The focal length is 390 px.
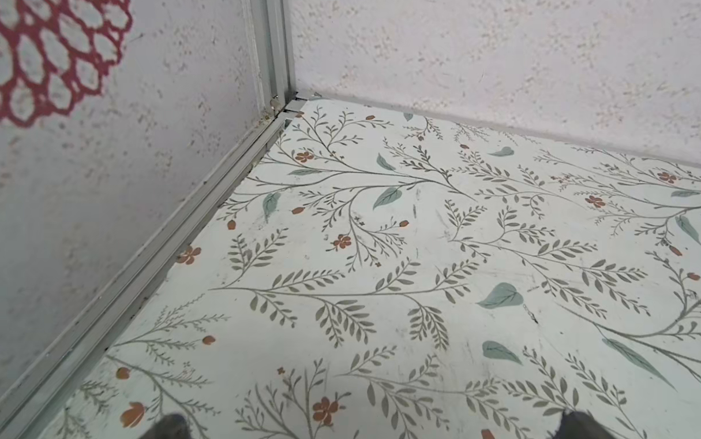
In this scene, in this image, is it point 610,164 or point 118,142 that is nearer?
point 118,142

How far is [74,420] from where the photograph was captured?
0.687 feet

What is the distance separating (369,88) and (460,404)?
1.176ft

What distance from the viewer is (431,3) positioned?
1.283 ft

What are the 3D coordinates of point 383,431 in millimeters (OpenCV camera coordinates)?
(18, 102, 201)

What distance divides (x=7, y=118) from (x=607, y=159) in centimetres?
46.3

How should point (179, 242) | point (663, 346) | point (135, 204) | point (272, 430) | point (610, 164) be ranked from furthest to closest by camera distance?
point (610, 164)
point (135, 204)
point (179, 242)
point (663, 346)
point (272, 430)

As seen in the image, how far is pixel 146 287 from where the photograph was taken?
0.891ft

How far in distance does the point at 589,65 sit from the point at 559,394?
12.54 inches

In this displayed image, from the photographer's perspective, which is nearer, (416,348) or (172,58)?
(416,348)

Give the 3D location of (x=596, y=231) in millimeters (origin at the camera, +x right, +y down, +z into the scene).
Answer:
(198, 9, 297)

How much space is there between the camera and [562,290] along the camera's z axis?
0.259 meters

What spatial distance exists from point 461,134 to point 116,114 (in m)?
0.301

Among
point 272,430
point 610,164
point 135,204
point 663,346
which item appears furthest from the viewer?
point 610,164

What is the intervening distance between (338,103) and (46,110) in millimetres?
262

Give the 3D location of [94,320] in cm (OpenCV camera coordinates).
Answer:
(-17.5, 6.5, 28.4)

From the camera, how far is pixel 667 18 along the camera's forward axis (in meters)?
0.334

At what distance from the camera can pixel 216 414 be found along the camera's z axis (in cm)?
21.0

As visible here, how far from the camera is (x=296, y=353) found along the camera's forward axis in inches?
9.15

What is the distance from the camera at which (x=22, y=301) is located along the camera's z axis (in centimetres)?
26.1

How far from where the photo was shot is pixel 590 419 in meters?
0.082

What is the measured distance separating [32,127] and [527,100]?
1.405 feet

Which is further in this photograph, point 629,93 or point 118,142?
point 629,93
